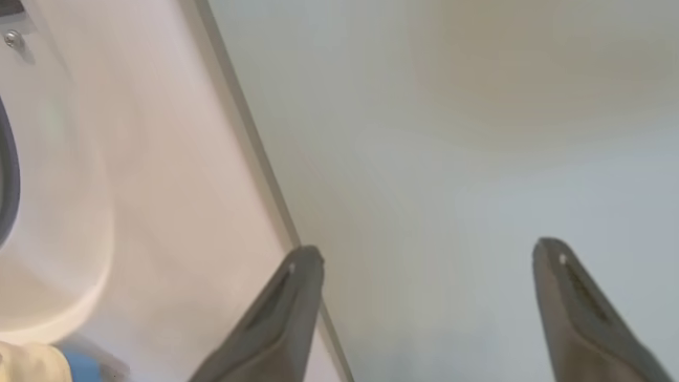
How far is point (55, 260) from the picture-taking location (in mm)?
383

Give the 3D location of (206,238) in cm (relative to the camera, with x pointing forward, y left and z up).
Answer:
(31.0, 7.4, -2.7)

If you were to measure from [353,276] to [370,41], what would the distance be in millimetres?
145

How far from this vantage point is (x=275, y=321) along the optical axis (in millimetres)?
90

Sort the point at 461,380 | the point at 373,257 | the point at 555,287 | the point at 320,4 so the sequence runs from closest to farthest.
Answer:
the point at 555,287 → the point at 320,4 → the point at 373,257 → the point at 461,380

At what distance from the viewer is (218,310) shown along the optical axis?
1.154ft

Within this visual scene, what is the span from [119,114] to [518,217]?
20.3 cm

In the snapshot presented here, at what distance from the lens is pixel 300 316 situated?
9.3 cm

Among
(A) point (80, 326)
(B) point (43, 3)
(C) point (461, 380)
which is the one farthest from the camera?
(A) point (80, 326)

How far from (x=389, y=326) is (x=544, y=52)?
7.83 inches

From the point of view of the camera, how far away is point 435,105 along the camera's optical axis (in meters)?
0.227

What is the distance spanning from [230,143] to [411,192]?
9.2 centimetres

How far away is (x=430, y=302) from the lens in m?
0.308

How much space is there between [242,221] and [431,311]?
12.3cm

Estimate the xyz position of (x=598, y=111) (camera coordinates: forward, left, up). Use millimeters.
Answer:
(211, -113, 35)

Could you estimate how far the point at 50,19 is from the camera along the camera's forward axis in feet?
0.795

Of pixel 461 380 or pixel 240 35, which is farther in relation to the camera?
pixel 461 380

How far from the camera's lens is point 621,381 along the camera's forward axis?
0.228ft

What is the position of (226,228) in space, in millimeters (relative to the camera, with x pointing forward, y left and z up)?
(302, 61, -21)

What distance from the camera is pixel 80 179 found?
1.065 ft

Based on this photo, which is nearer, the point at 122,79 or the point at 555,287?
the point at 555,287

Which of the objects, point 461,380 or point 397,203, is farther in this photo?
point 461,380

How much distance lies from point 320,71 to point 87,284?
0.247m
